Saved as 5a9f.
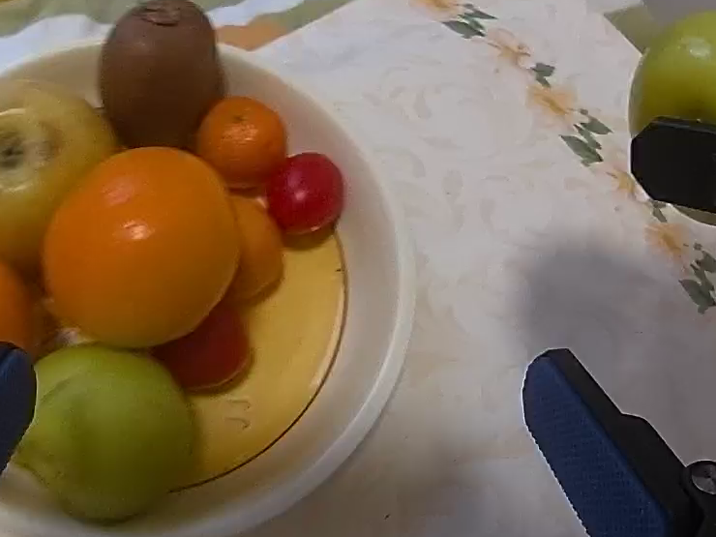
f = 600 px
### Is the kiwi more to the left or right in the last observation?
Left.

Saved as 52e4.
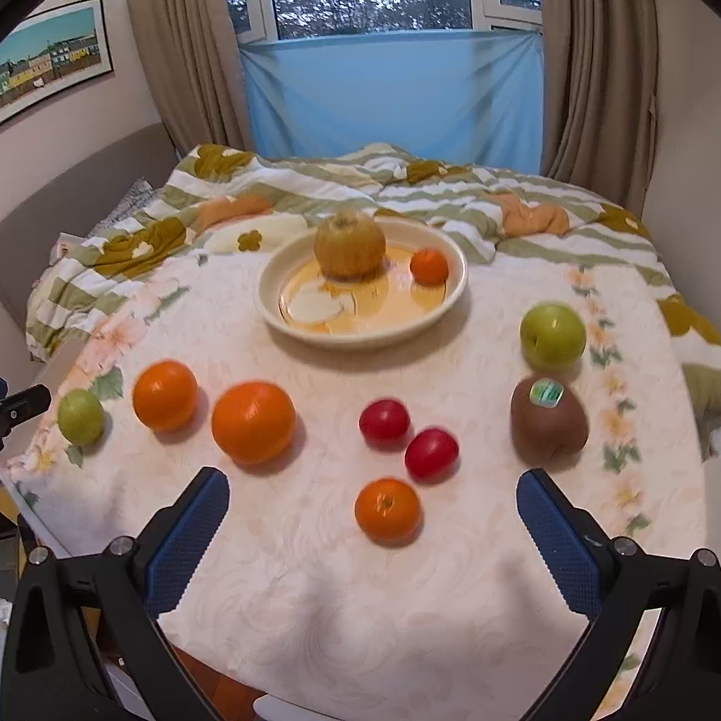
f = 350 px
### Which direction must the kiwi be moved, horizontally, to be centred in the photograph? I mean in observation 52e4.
Left.

